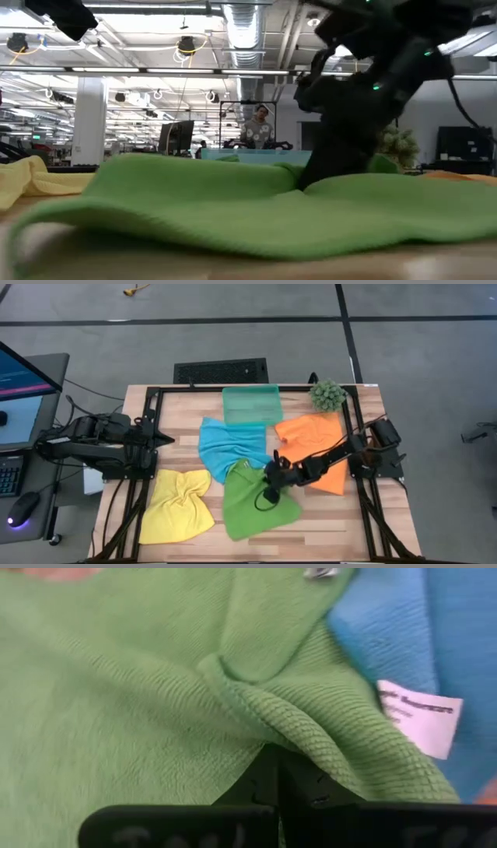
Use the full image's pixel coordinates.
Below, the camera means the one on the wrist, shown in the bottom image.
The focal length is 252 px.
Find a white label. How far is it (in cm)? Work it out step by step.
Position in the image: (420, 716)
Edges: (385, 713), (454, 730)
Span in the image = √((454 − 385)² + (730 − 713)²) = 71 px
Physical span ≈ 2.6 cm
Distance from the camera = focal length × physical span ÷ span in the image = 252 × 2.6 ÷ 71 = 9.2 cm
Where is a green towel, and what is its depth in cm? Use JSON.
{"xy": [260, 727], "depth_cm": 9.8}
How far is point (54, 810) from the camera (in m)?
0.118
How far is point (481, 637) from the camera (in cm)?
9.5
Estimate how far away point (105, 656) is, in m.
0.130
